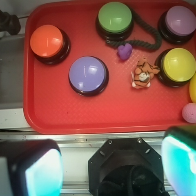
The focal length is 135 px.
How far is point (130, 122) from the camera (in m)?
0.295
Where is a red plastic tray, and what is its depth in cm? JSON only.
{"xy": [59, 118], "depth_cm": 29.4}
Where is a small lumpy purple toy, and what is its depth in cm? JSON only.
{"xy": [124, 51], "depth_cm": 27.6}
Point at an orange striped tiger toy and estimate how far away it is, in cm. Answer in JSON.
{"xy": [143, 73], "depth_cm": 27.1}
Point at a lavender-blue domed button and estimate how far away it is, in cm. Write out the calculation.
Pixel: (87, 73)
Opposite edges: (68, 76), (108, 76)
Size in the image = 108 − 68 = 40 px
Real size ≈ 8.1 cm
Distance from the camera = focal length × real size ÷ size in the image = 135 × 8.1 ÷ 40 = 27.3 cm
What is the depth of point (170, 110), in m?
0.298
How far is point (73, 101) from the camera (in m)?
0.296
